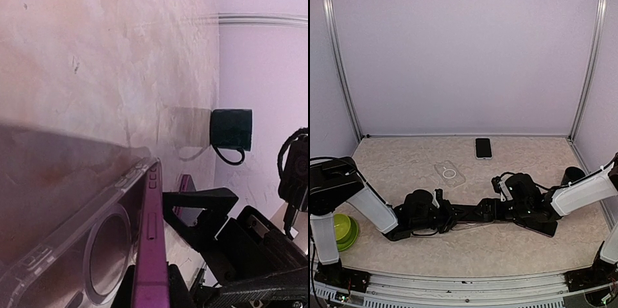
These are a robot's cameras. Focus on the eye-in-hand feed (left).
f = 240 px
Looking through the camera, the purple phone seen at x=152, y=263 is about 3 inches away.
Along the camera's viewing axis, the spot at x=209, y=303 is 4 inches out.
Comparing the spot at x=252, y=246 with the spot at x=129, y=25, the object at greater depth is the spot at x=252, y=246.
